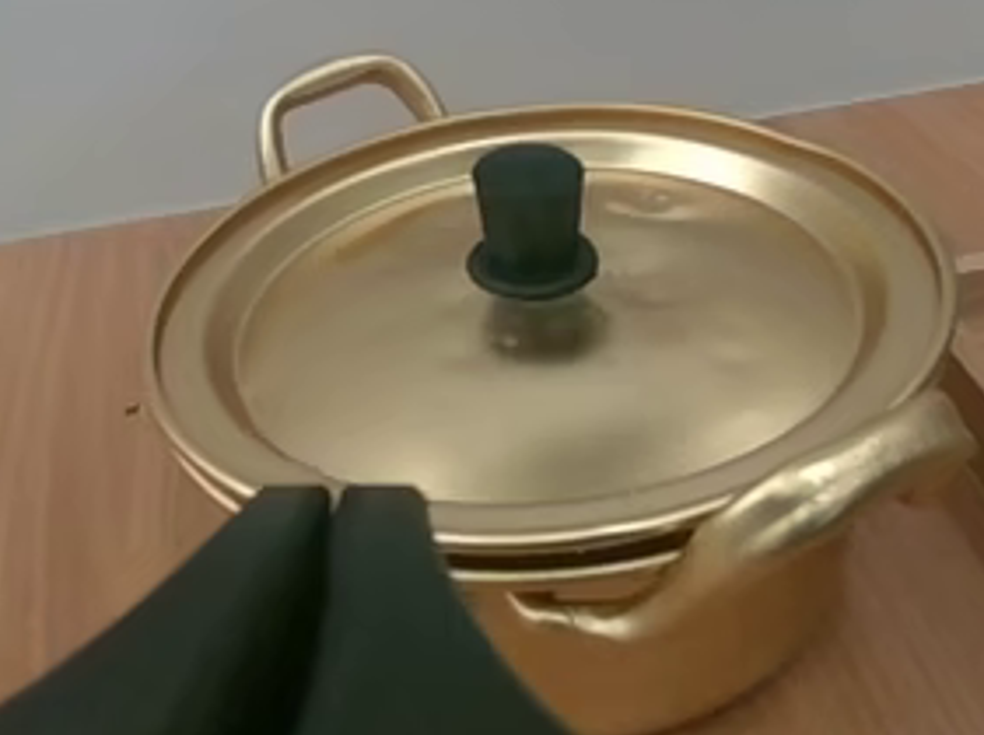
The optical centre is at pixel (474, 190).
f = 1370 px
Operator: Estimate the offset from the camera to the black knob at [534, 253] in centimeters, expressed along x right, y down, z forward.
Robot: (1.2, 1.3, 28.4)
